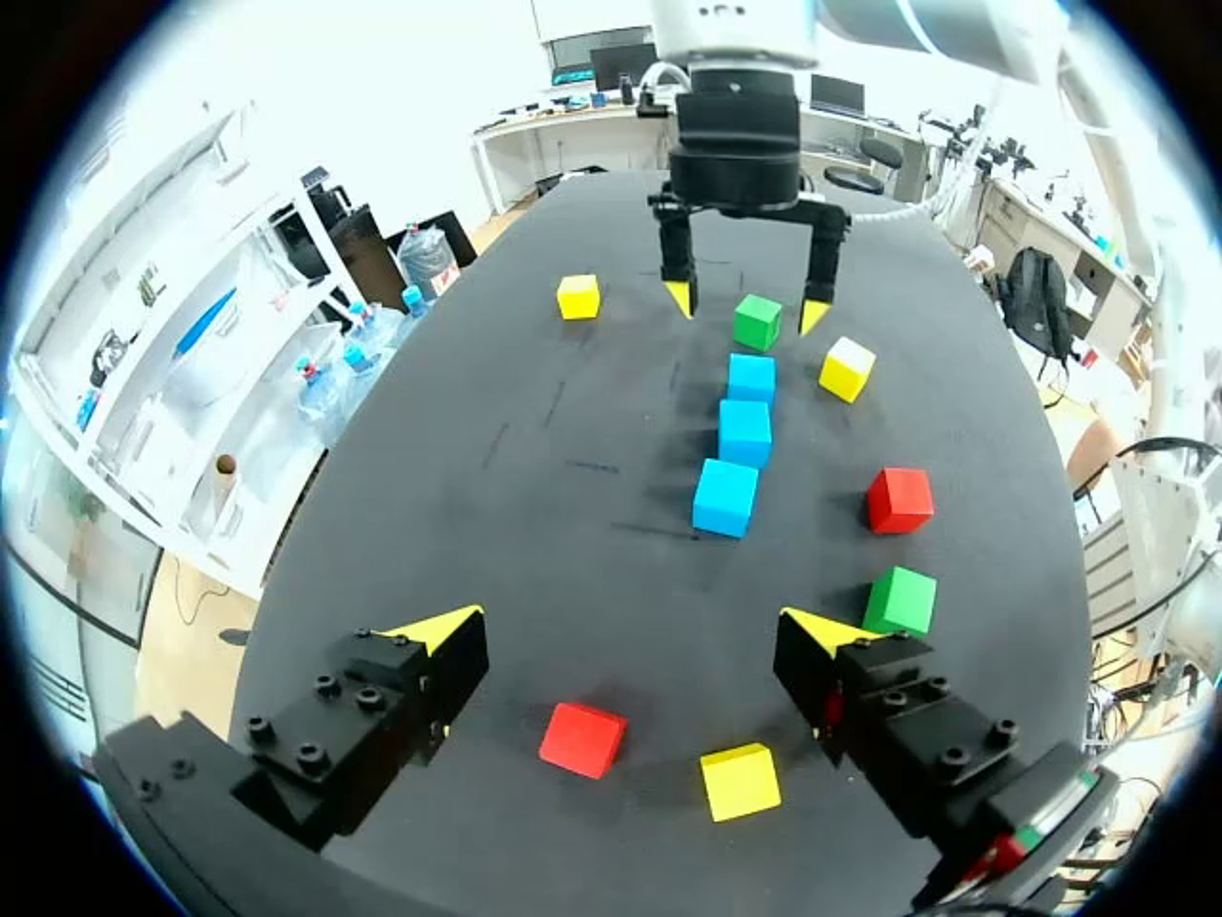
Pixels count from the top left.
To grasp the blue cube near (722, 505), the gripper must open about 3.1 cm.
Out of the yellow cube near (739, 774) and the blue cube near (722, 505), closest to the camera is the yellow cube.
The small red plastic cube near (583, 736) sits 14.8 cm from the camera.
